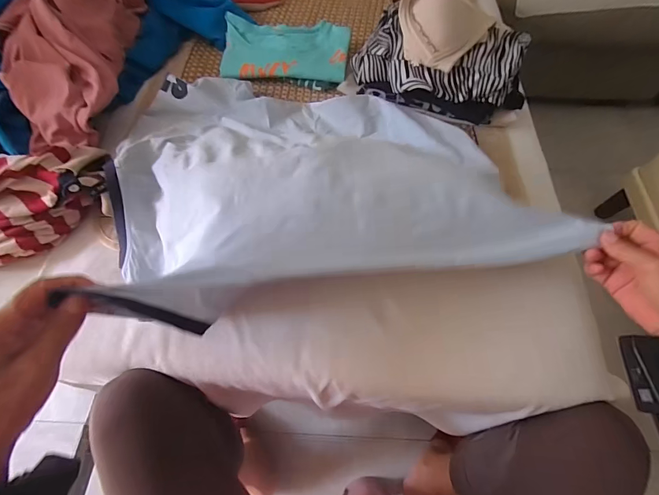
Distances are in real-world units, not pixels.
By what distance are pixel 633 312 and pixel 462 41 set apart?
45.2 cm

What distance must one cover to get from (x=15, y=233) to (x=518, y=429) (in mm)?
712

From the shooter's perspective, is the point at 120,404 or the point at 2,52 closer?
the point at 120,404

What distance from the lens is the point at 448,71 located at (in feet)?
1.769

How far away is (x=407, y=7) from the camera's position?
0.544 meters

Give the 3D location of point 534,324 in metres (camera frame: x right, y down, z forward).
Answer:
(0.244, 0.092, 0.407)

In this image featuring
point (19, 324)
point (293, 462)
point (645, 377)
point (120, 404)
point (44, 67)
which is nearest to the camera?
point (19, 324)

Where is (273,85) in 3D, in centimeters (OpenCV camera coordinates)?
(-10.3, -29.9, 63.2)

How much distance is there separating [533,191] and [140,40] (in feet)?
2.469

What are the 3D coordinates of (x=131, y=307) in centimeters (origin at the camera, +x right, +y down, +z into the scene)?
(-16.4, 5.0, 28.3)

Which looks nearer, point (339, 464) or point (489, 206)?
point (489, 206)

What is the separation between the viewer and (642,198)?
0.867 meters

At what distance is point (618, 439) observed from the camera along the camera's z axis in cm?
39.9

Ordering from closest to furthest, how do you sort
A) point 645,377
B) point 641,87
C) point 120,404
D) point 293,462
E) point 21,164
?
point 645,377
point 120,404
point 21,164
point 293,462
point 641,87

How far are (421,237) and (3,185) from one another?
52.6 centimetres

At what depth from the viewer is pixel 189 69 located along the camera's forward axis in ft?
2.146

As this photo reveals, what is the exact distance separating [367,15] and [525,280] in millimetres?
664

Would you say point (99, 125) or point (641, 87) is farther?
point (641, 87)

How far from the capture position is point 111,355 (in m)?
0.423

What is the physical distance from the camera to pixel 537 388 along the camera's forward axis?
1.341 feet

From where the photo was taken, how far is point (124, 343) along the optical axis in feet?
1.390

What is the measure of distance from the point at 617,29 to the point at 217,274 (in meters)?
1.521

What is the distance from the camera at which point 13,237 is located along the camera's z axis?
442 mm
